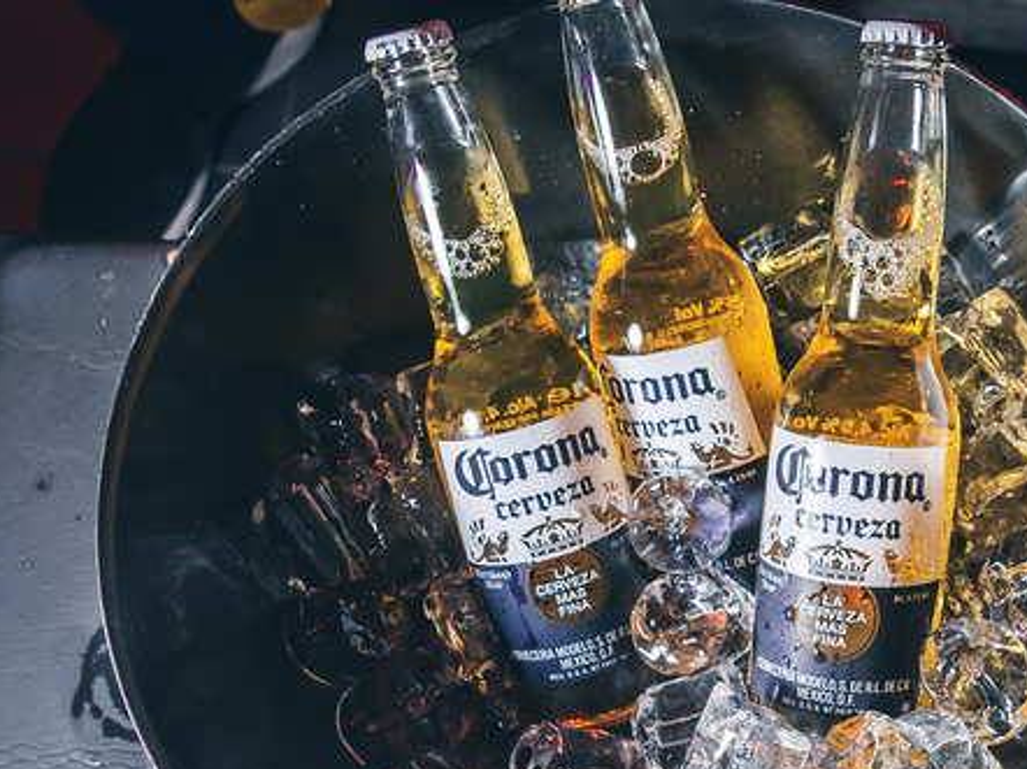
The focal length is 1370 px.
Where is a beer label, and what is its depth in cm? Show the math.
Pixel: (846, 572)
Edge pixels: (828, 714), (863, 447)
Span in the image = √((863 − 828)² + (714 − 447)²) = 269 px
Physical span ≈ 8.6 cm
Depth = focal length × physical span ÷ span in the image = 1370 × 8.6 ÷ 269 = 43.8 cm
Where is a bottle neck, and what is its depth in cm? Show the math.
Pixel: (891, 203)
Edge pixels: (874, 342), (907, 47)
Span in the image = √((907 − 874)² + (342 − 47)²) = 297 px
Physical span ≈ 9.5 cm
Depth = focal length × physical span ÷ span in the image = 1370 × 9.5 ÷ 297 = 43.8 cm
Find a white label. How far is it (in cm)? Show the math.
Pixel: (856, 512)
Edge pixels: (765, 496), (946, 528)
Span in the image = √((946 − 765)² + (528 − 496)²) = 184 px
Physical span ≈ 5.8 cm
Depth = focal length × physical span ÷ span in the image = 1370 × 5.8 ÷ 184 = 43.2 cm
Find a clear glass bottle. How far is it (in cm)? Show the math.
Pixel: (863, 419)
Edge pixels: (828, 726), (911, 29)
Span in the image = √((911 − 828)² + (726 − 29)²) = 702 px
Physical span ≈ 22.4 cm
Depth = focal length × physical span ÷ span in the image = 1370 × 22.4 ÷ 702 = 43.7 cm
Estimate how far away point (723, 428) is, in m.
0.465
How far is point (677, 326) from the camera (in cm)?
46.6
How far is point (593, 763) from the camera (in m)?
0.462
